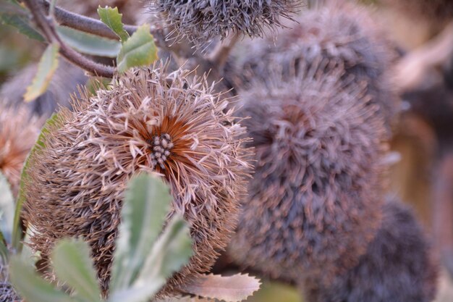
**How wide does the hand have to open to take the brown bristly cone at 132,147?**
3.2 inches.

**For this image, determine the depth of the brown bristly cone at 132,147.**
9.9 inches.

